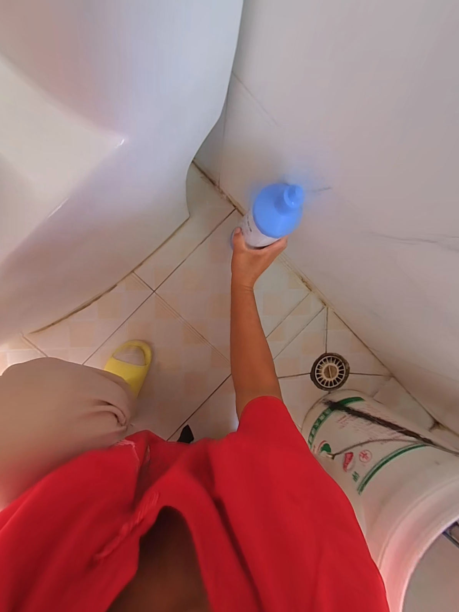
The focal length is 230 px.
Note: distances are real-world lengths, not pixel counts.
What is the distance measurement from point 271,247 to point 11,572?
43.5 centimetres

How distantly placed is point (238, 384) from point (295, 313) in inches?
11.48

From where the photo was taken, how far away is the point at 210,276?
0.608 metres

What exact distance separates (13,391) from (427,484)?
557mm

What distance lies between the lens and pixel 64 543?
0.161 m

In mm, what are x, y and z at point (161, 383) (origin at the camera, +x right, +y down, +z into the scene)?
(-182, 207, 619)

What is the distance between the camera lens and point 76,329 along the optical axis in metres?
0.591

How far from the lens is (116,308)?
593mm

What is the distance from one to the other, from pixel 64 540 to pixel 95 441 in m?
0.103

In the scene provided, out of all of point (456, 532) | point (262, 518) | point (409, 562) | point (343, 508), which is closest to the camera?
point (262, 518)

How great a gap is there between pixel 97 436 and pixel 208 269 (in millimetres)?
431

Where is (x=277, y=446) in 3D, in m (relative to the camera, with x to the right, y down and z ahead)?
(0.055, 0.163, 0.269)

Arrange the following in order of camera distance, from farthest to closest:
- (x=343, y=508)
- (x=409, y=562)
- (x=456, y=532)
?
(x=456, y=532), (x=409, y=562), (x=343, y=508)

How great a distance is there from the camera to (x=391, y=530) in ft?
1.112

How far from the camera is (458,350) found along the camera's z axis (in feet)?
1.412

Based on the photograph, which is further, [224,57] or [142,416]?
[142,416]

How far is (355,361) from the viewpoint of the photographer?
2.223ft

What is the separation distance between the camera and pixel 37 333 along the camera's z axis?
56.7 cm

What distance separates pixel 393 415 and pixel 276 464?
17.69 inches

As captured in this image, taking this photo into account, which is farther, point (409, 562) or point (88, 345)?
point (88, 345)

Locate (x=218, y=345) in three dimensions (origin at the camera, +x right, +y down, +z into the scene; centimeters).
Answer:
(-3.1, 10.6, 63.2)

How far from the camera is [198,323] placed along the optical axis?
24.40 inches

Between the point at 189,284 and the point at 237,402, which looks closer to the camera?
the point at 237,402
